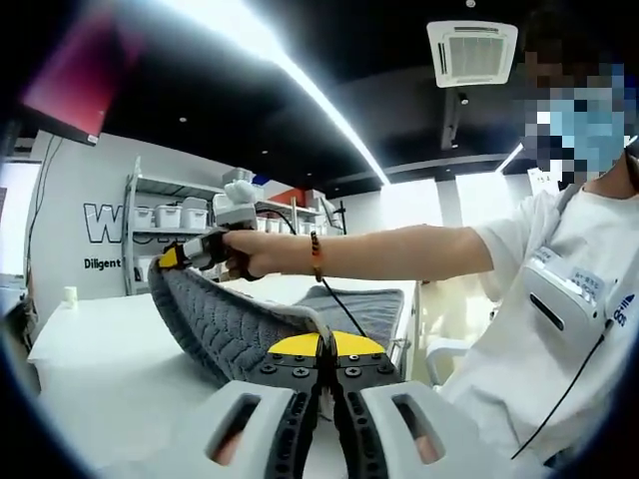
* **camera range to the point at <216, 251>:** 0.29 meters.
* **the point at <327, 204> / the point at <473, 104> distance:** 2.80 meters.
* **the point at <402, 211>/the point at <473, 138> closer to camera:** The point at <473, 138>.
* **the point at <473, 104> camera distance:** 2.08 meters.
